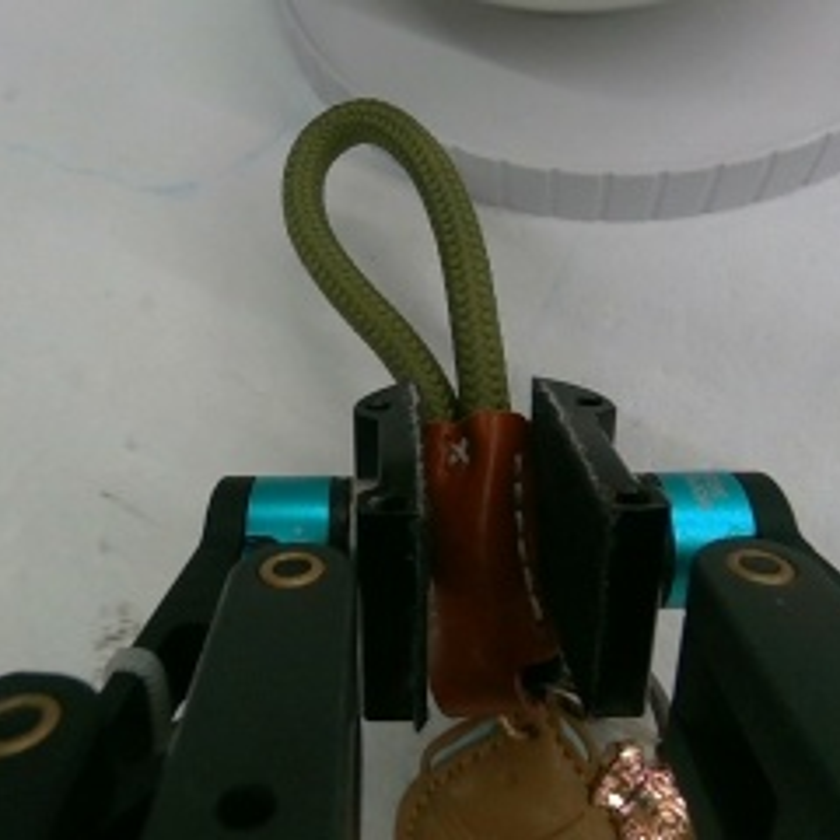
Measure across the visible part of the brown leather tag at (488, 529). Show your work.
True span ≈ 3.8 cm
Edge pixels: (485, 414), (495, 711)
Span in the image = √((495 − 485)² + (711 − 414)²) = 297 px
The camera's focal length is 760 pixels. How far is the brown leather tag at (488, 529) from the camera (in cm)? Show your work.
Depth = focal length × true span / span in the image = 760 × 3.8 / 297 = 9.7 cm
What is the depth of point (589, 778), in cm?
9.2
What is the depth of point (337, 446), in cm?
15.1
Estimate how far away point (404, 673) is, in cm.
8.0
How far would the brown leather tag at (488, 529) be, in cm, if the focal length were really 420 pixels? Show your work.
Depth = focal length × true span / span in the image = 420 × 3.8 / 297 = 5.4 cm
